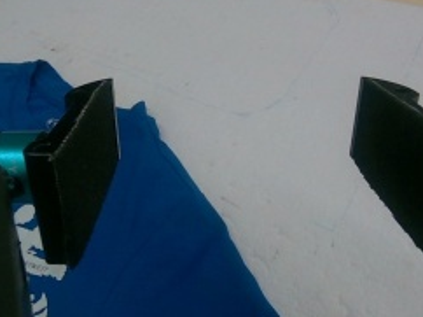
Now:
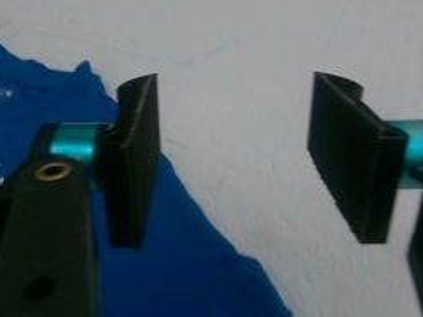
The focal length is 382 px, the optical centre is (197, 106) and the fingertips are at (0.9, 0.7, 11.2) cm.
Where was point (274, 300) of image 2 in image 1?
out of view
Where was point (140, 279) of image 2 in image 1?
out of view
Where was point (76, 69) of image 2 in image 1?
[131, 107]
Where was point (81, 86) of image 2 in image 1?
[136, 127]
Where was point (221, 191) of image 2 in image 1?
[276, 263]
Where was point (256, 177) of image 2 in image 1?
[314, 252]
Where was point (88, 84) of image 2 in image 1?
[143, 126]
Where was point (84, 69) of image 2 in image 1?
[140, 109]
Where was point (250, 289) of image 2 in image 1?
out of view
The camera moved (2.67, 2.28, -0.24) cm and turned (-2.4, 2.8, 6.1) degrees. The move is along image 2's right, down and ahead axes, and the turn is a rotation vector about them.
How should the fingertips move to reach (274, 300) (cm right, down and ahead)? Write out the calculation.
Same point in image 1: out of view, so can't triangulate
Depth by eye: about 15.9 cm
Right of the camera = (x - centre x) * depth / focal length = (274 - 197) * 15.9 / 382 = 3.2 cm
Down from the camera = (y - centre y) * depth / focal length = (300 - 106) * 15.9 / 382 = 8.1 cm
From the fingertips = (right, down, depth) - fingertips = (3.2, 8.1, 15.9) - (0.9, 0.7, 11.2) = (2.3, 7.4, 4.7) cm
If I closed now, would that point be between the fingertips? no
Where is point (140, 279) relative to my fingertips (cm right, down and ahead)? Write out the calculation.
Same point in image 1: out of view, so can't triangulate
Depth by eye: about 17.7 cm
Right of the camera = (x - centre x) * depth / focal length = (140 - 197) * 17.7 / 382 = -2.6 cm
Down from the camera = (y - centre y) * depth / focal length = (279 - 106) * 17.7 / 382 = 8.0 cm
From the fingertips = (right, down, depth) - fingertips = (-2.6, 8.0, 17.7) - (0.9, 0.7, 11.2) = (-3.5, 7.3, 6.5) cm
If I closed now, would that point be between the fingertips? no
